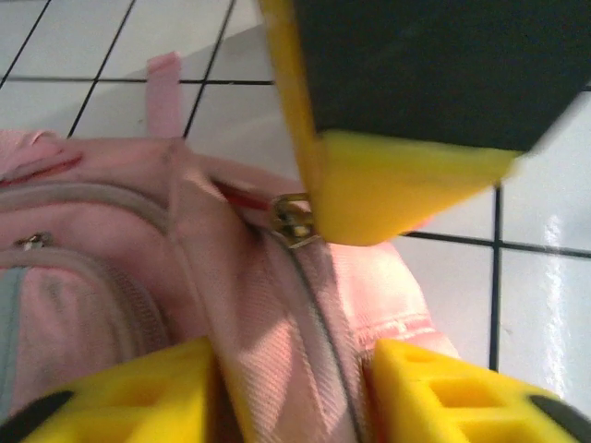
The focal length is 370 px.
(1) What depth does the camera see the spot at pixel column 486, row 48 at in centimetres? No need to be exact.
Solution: 4 centimetres
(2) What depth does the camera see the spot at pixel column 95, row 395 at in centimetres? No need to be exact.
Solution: 6 centimetres
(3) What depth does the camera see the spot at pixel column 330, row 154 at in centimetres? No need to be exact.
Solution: 5 centimetres
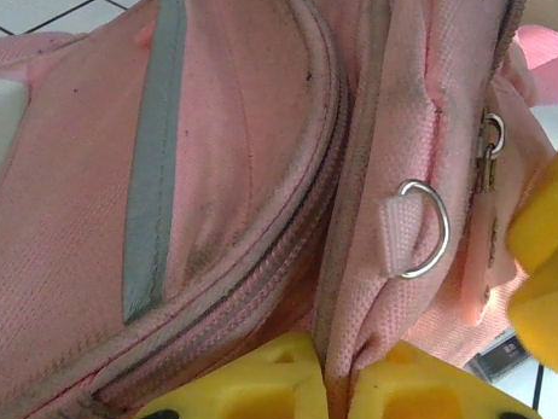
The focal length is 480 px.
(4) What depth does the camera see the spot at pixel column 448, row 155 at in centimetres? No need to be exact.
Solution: 8 centimetres
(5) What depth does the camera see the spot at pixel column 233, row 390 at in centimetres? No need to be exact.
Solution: 7 centimetres
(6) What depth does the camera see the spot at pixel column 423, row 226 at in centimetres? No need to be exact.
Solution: 7 centimetres
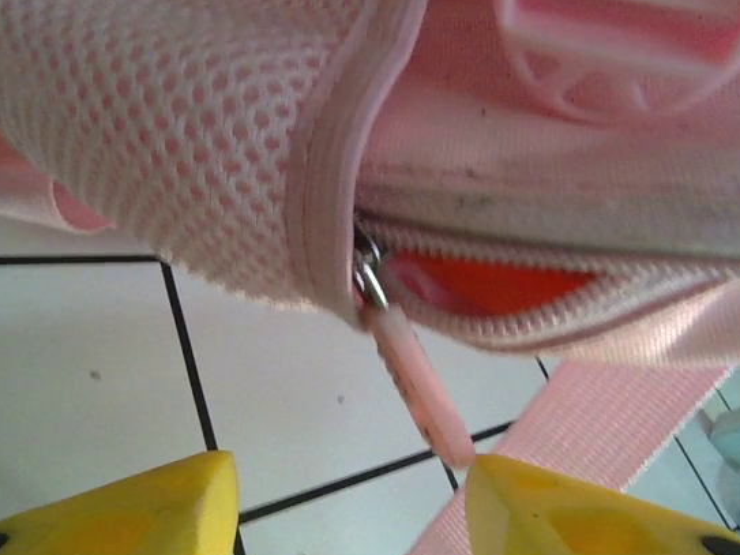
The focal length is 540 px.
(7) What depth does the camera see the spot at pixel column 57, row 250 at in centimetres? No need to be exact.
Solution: 18 centimetres
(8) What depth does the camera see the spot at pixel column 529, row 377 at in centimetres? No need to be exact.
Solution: 30 centimetres
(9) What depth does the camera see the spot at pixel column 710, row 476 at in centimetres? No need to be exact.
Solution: 35 centimetres
